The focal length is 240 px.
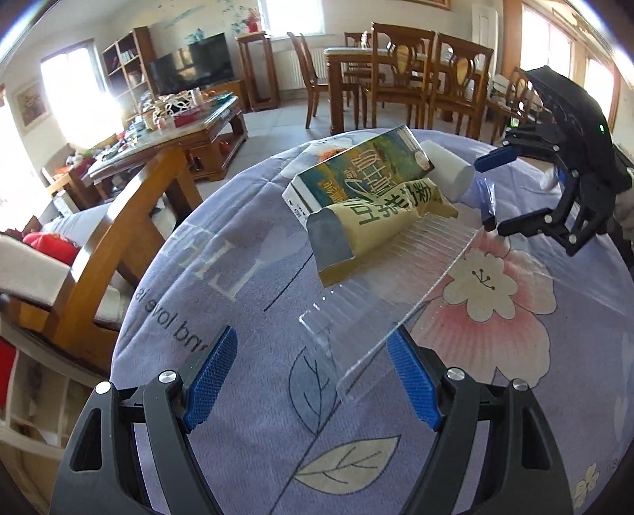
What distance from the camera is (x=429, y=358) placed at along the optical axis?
0.079 meters

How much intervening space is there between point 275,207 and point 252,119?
9.144 feet

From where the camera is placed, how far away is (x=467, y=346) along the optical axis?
0.111 meters

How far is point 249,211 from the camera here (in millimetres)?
193

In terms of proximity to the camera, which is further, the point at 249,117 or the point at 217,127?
the point at 249,117

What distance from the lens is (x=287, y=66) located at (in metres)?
2.396

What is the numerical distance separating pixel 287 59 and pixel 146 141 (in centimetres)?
218.5

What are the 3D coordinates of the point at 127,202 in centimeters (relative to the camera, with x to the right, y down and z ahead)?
(-56.3, -19.3, 57.5)

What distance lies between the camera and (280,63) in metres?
2.352

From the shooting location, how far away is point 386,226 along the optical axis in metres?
0.118

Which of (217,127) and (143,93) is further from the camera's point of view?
(143,93)

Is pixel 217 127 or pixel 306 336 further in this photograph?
pixel 217 127

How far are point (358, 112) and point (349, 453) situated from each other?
2.258 meters

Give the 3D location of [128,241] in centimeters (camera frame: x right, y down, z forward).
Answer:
(-55.4, -7.4, 59.0)

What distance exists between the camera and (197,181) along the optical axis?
1631mm

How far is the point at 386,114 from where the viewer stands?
2153 mm

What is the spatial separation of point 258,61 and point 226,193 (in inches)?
129.86
